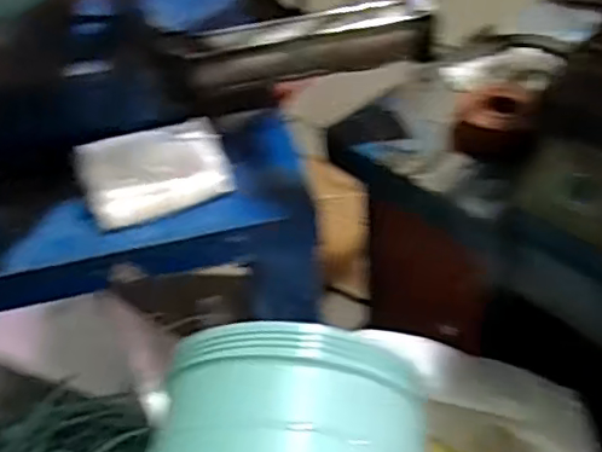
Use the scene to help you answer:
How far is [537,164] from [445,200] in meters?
0.13

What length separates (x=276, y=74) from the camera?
29.22 inches

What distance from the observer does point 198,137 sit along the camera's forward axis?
0.63 metres

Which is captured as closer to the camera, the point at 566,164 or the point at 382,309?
the point at 566,164

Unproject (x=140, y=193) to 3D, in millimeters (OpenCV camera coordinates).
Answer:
(-144, -29, 615)

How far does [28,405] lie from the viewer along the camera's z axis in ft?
2.91

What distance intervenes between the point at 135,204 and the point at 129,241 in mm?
33

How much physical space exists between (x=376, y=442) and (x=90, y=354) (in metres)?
0.65

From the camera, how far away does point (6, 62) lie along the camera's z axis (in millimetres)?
632

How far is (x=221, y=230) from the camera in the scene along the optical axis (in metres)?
0.64

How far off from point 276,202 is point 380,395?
316 millimetres

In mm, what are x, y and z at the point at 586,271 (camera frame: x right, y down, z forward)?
(267, 42, 645)

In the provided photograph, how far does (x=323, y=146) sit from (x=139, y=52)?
1.000 ft

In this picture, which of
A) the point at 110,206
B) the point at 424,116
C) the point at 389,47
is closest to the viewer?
the point at 110,206

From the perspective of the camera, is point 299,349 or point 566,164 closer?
point 299,349

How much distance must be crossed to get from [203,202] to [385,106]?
1.049 ft

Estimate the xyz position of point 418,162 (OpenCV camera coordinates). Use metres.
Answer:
(0.133, -0.072, 0.778)

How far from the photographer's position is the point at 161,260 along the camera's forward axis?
0.63 metres

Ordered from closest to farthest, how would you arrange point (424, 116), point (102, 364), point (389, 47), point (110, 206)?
point (110, 206) < point (389, 47) < point (424, 116) < point (102, 364)

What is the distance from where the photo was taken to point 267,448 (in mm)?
356

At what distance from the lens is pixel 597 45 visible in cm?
60.2

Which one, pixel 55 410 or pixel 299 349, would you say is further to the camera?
pixel 55 410

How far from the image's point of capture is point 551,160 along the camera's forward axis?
0.64 metres
